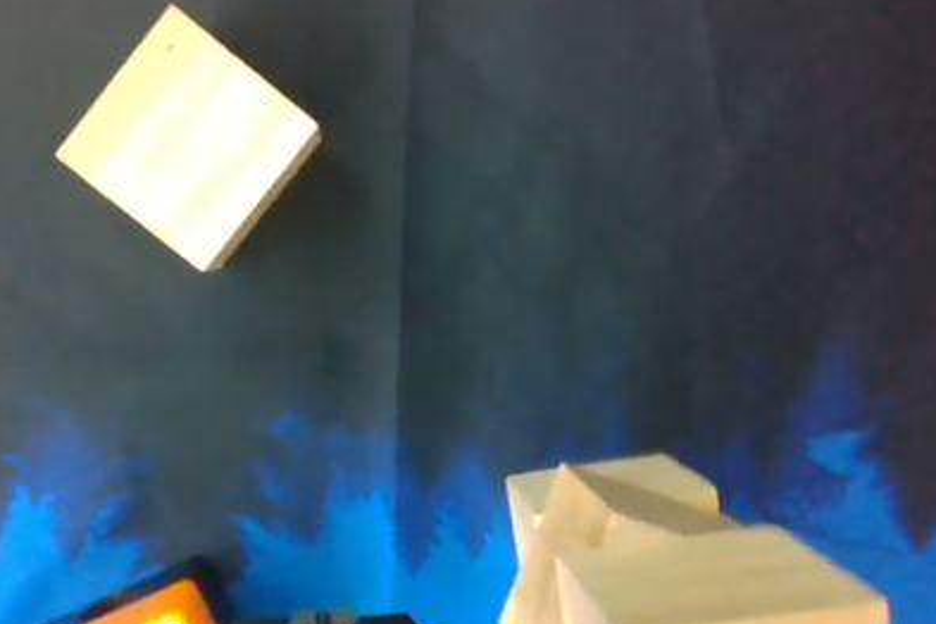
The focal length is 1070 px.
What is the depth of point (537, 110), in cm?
39.8
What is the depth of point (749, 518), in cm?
41.6
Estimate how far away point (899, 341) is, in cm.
40.9
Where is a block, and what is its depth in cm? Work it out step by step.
Position in the image: (189, 144)
Opposite edges: (112, 80), (269, 204)
Apparent size = √((269 - 112)² + (204 - 80)²) = 200 px
True size ≈ 6.2 cm
Depth = focal length · true size / apparent size = 1070 · 6.2 / 200 = 33.2 cm
